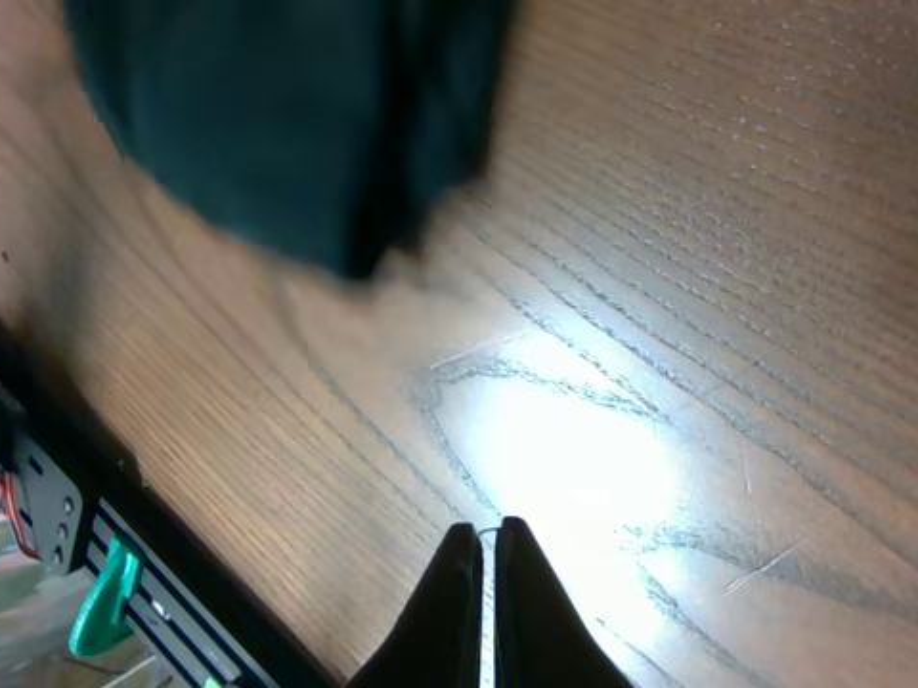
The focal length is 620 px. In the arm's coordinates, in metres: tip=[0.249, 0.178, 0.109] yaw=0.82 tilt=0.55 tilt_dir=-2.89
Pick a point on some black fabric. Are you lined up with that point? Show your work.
Black fabric: pixel (297, 107)
Going straight down, the gripper lands at: (659, 401)
Gap right in the image ≈ -0.144 m
Gap up in the image ≈ 0.105 m
Image right, in the arm's axes = (cos(yaw), sin(yaw)) = (cos(0.82), sin(0.82)) = (0.682, 0.731)
Image up, in the arm's axes = (-sin(yaw), cos(yaw)) = (-0.731, 0.682)
Move = gap right × image right + gap up × image up = -0.144 × (0.682, 0.731) + 0.105 × (-0.731, 0.682) = (-0.175, -0.034) m
New position = tip + move = (0.249, 0.178) + (-0.175, -0.034) = (0.074, 0.144) m
Length of the move = √((-0.175)² + (-0.034)²) = 0.178 m
Lined up (within 0.02 m)? 0.178 ≥ 0.02, so no
